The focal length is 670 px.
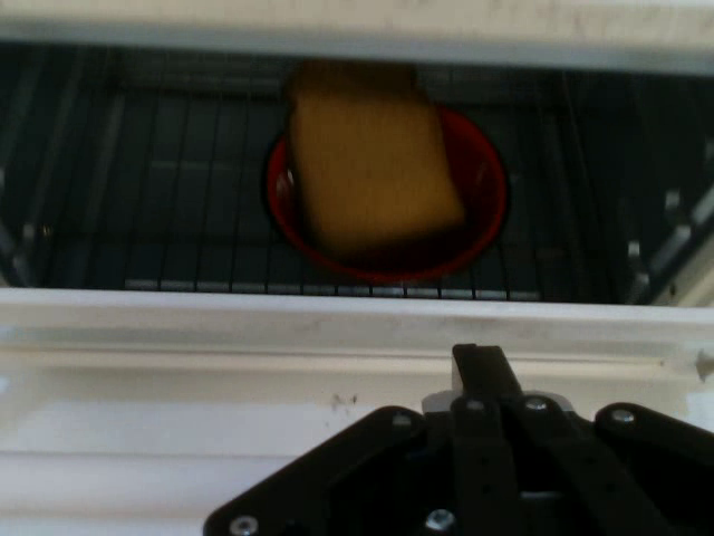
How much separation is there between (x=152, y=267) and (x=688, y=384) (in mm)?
377

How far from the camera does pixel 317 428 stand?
0.451 m

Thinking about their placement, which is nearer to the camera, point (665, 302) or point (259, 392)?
point (665, 302)

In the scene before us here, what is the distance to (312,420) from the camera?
454 mm

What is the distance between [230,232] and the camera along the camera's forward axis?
483 millimetres

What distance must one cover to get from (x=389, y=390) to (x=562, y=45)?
296 mm

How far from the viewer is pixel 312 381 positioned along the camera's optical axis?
46.9cm

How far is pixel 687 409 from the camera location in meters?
0.467

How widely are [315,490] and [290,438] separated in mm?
345

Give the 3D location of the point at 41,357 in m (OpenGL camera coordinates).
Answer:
(-0.211, -0.061, -0.455)

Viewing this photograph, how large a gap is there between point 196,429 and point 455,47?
1.042 feet

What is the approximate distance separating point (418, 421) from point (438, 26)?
0.451 ft

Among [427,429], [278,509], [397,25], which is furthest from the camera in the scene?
[397,25]

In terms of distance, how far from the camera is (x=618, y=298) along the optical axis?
425 millimetres

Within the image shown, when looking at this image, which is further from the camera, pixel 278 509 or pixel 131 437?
pixel 131 437

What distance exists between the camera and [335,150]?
438 mm

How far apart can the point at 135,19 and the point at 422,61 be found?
0.305ft

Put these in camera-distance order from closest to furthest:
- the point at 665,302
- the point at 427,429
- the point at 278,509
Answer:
the point at 278,509 → the point at 427,429 → the point at 665,302

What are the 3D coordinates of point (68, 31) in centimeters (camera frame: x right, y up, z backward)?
(-9.3, 7.5, -21.8)

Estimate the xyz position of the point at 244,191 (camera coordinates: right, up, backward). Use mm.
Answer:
(-84, 56, -500)

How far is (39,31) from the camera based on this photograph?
0.218 metres

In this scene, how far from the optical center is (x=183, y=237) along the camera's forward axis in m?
0.479
